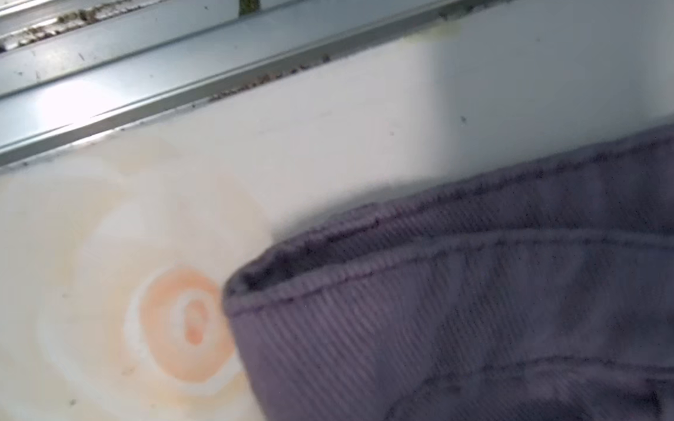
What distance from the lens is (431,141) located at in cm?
9.0

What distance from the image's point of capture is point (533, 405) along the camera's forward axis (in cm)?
8.9

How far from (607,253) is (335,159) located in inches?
2.72

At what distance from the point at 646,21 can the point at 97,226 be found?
132 millimetres

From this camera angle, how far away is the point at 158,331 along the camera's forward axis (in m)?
0.091

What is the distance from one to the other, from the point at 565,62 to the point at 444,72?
30 millimetres

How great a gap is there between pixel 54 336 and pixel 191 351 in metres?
0.028

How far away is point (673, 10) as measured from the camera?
89 millimetres

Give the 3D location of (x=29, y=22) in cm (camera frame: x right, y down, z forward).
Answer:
(-7.6, -4.4, 11.7)

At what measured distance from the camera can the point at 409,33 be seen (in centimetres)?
9.5

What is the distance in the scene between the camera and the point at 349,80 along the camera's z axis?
0.091 meters

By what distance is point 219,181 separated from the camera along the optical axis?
0.091 meters

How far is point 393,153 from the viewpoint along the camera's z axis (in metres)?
0.090

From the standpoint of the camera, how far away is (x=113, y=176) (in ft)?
0.299

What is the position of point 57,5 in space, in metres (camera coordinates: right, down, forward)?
(-0.070, -0.049, 0.118)

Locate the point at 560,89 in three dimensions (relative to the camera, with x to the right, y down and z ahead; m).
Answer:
(0.054, -0.027, 0.090)

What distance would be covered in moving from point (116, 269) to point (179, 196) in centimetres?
2.0

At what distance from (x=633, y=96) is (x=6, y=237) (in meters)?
0.142
